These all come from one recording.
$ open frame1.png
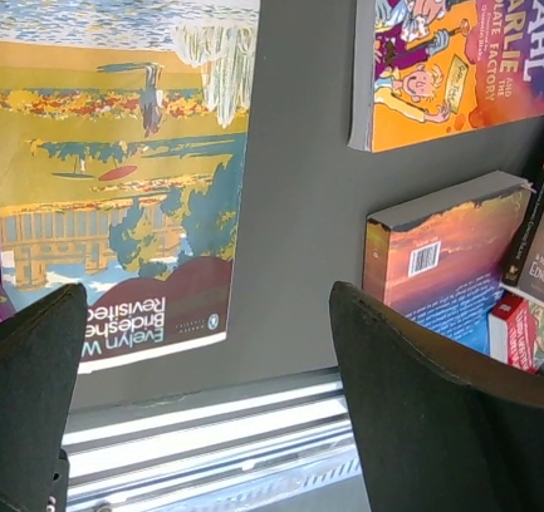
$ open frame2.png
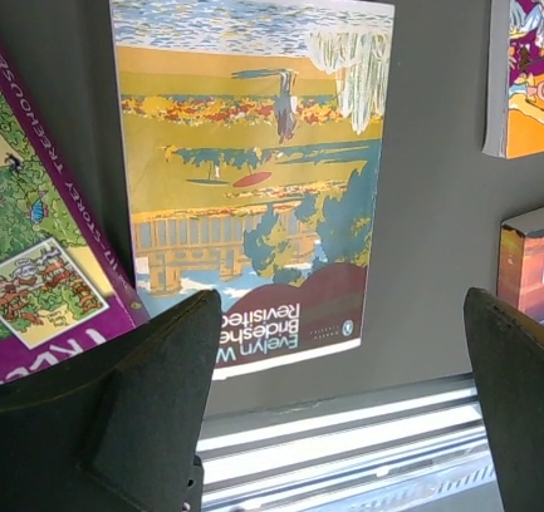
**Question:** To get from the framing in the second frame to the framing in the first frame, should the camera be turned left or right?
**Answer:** right

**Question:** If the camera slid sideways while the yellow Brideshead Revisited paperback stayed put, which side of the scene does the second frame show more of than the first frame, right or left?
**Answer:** left

